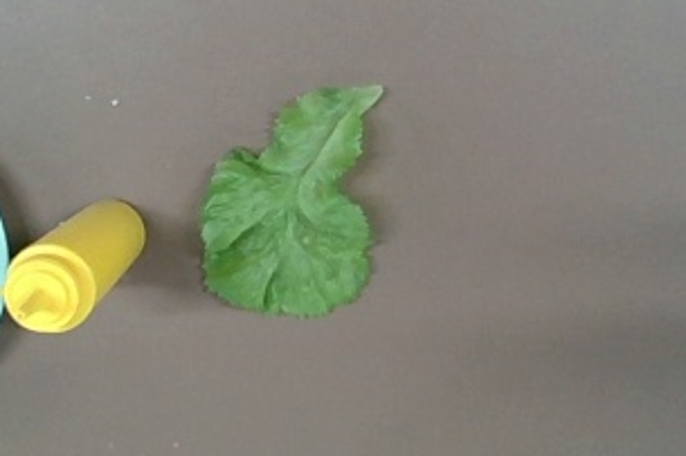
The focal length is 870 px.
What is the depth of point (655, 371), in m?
0.598
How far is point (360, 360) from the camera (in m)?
0.600
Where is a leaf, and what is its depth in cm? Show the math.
Location: (284, 234)
Edges: (282, 312), (295, 102)
Size in the image = sqrt((295 - 282)**2 + (312 - 102)**2) = 210 px
Physical size ~ 14.2 cm
Depth = focal length * physical size / size in the image = 870 * 14.2 / 210 = 58.8 cm
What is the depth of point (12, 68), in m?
0.572
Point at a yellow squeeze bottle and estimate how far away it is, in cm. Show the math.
Location: (64, 272)
Edges: (46, 236), (104, 293)
Size in the image = sqrt((104 - 46)**2 + (293 - 236)**2) = 81 px
Physical size ~ 4.2 cm
Depth = focal length * physical size / size in the image = 870 * 4.2 / 81 = 45.1 cm
